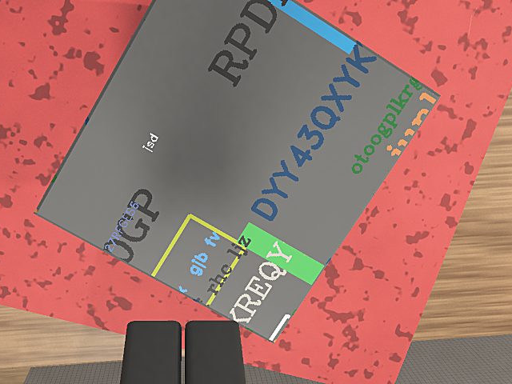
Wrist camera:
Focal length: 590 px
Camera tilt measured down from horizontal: 75°
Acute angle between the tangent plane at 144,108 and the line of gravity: 90°
